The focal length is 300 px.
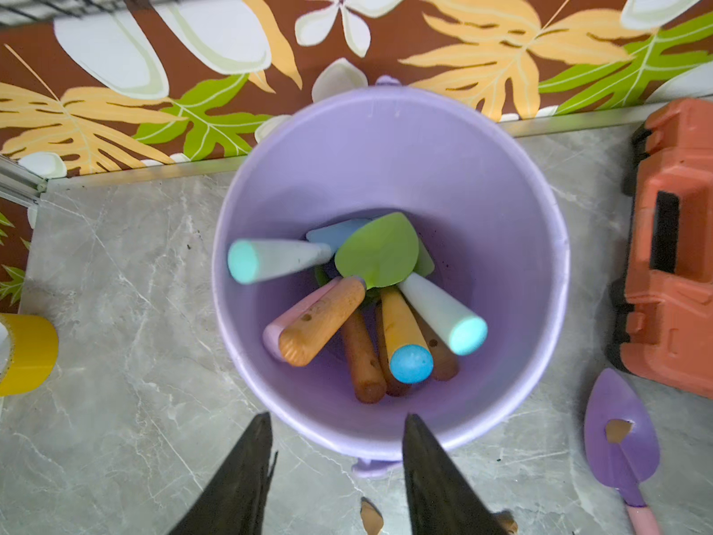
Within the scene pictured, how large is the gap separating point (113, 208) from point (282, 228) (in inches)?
12.48

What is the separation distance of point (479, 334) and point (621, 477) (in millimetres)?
259

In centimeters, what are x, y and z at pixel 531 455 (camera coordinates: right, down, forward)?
(17.2, 17.5, 31.2)

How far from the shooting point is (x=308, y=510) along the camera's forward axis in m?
0.307

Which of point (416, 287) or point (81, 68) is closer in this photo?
point (416, 287)

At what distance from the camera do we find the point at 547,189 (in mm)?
180

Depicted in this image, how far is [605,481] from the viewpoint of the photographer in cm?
30.2

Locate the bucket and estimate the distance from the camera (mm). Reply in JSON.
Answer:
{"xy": [373, 153], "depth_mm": 233}

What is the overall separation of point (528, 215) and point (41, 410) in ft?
1.767

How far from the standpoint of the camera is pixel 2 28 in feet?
0.750

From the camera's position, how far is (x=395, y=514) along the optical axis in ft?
0.999

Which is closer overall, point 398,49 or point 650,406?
point 398,49

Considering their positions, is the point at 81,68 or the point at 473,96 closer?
the point at 81,68

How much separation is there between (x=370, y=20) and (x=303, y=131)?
14.4 cm

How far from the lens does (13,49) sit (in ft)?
0.804

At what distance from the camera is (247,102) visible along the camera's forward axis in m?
0.334

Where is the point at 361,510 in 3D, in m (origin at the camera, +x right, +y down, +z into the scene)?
(0.004, 0.229, 0.305)

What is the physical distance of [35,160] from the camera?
0.383 metres
